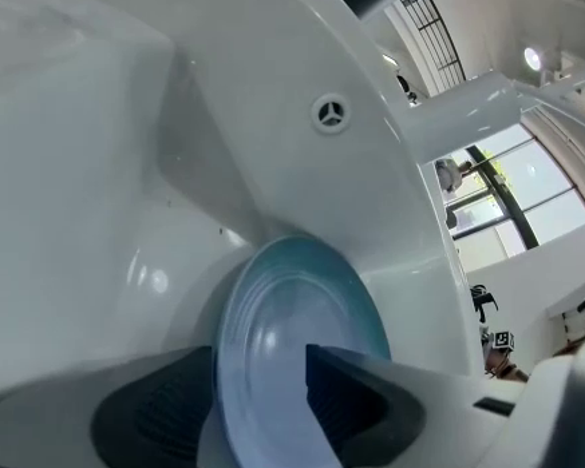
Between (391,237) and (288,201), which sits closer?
(288,201)

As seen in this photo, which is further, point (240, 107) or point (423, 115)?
point (423, 115)

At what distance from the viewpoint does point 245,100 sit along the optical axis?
0.109 metres

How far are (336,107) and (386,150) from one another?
0.056 m

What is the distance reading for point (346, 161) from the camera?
0.154 m

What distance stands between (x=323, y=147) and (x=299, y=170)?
25 mm

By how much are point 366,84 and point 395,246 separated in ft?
0.635

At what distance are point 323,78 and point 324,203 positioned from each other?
0.335ft

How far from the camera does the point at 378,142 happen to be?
14.5cm

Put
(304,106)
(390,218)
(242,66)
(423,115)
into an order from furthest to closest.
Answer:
(390,218), (423,115), (304,106), (242,66)

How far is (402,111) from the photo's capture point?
179 millimetres

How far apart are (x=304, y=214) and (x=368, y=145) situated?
0.081 m

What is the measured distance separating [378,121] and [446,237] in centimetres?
24.9

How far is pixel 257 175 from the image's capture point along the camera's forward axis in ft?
0.496

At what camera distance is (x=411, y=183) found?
18.2cm

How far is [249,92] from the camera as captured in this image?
10.6cm

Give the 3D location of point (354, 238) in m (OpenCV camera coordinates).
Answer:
(0.069, 0.005, 0.226)

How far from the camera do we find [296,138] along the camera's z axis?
0.134m

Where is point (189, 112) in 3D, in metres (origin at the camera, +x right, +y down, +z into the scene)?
(-0.059, -0.075, 0.102)

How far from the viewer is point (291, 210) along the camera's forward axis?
18.3 centimetres

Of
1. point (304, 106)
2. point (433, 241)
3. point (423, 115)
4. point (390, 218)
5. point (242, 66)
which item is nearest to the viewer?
point (242, 66)

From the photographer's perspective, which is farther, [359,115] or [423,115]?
[423,115]

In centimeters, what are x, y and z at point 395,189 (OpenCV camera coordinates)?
(9.7, -4.2, 18.3)
